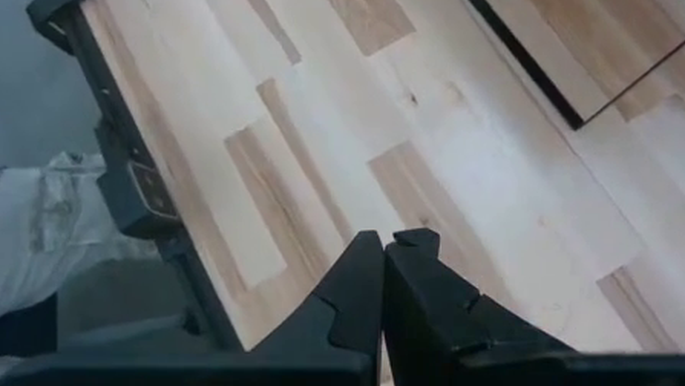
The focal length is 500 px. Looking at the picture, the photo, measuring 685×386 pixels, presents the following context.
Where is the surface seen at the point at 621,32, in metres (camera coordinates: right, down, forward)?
(0.213, -0.122, 0.376)

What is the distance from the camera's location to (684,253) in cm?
34.2

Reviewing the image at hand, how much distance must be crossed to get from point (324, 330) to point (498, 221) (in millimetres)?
314

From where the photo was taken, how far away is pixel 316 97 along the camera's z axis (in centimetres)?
38.9

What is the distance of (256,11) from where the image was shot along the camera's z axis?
40.9 cm

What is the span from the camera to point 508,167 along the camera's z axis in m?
0.36

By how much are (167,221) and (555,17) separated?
0.33m

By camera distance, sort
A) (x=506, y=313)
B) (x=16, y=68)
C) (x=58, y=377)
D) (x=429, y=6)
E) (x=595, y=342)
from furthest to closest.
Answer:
(x=16, y=68)
(x=429, y=6)
(x=595, y=342)
(x=506, y=313)
(x=58, y=377)

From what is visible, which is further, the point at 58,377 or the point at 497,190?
the point at 497,190

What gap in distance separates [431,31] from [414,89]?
51 mm

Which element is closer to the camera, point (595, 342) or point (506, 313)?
point (506, 313)

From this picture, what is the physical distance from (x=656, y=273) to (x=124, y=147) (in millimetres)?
384

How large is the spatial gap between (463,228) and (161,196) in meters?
0.22

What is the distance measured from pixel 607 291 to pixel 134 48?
41.0cm

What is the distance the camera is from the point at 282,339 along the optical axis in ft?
0.20

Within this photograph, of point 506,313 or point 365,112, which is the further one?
point 365,112

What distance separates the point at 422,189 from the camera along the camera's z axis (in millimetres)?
367

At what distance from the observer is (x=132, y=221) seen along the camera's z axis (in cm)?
32.7

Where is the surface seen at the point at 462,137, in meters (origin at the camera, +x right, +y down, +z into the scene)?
(0.089, -0.042, 0.372)

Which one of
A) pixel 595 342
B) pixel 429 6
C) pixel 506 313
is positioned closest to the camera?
pixel 506 313

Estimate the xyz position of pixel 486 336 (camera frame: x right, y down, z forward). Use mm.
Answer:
(18, 18, 64)

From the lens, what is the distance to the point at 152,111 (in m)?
0.40

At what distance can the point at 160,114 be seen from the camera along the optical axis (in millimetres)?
399
